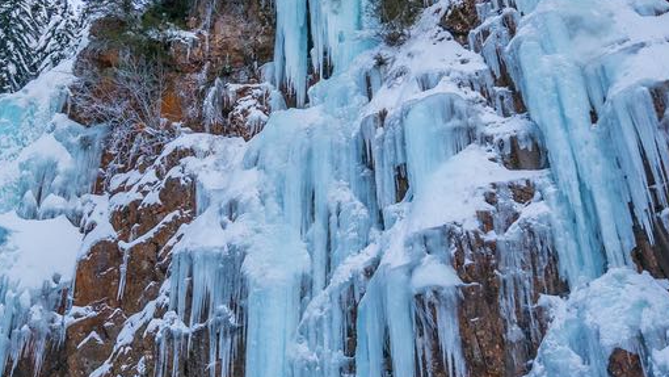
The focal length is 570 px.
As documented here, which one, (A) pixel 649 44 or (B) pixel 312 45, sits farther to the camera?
(B) pixel 312 45

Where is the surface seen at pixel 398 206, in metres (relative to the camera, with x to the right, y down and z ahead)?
(0.93, 0.29, 8.28)

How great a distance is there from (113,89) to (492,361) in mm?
9789

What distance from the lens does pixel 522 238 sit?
278 inches

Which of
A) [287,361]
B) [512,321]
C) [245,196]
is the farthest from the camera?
[245,196]

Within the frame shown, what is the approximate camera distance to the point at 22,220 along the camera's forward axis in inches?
441

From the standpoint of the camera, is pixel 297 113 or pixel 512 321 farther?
pixel 297 113

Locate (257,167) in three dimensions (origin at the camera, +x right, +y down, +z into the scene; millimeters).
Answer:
(-1380, -351, 10275)

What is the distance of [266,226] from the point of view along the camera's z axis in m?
9.50

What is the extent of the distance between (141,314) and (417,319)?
5.28m

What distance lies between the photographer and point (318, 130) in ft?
32.7

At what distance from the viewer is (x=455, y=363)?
6.66 metres

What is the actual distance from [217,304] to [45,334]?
11.3 ft

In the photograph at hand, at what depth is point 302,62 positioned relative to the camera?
38.6 ft

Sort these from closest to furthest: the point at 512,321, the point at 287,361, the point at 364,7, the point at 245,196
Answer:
the point at 512,321
the point at 287,361
the point at 245,196
the point at 364,7

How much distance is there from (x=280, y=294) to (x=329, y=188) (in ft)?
6.34

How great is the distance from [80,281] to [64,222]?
1.59 meters

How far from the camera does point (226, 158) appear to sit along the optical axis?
10.9m

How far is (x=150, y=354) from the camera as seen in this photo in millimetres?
9382

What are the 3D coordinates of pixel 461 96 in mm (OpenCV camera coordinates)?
(1851, -1317, 8452)

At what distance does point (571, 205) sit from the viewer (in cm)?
713

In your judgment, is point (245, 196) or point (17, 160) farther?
point (17, 160)

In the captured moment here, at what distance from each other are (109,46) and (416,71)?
7313mm
